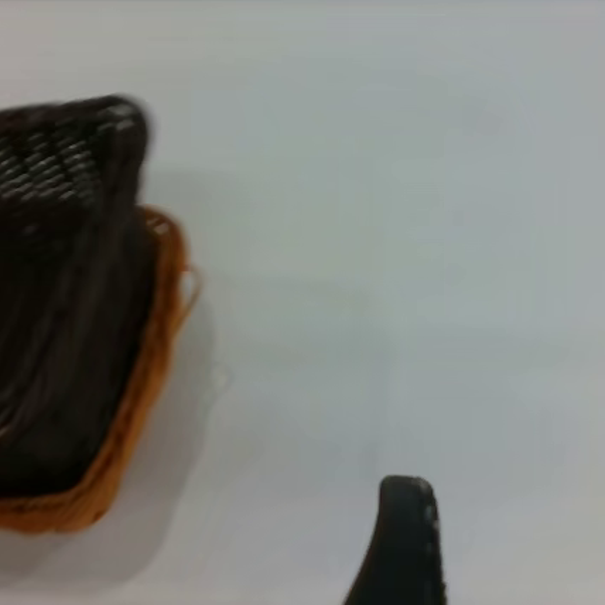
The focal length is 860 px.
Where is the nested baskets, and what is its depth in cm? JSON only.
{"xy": [17, 310], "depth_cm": 53.1}
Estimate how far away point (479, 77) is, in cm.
65.6
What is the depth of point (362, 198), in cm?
59.3
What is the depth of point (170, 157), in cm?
61.8
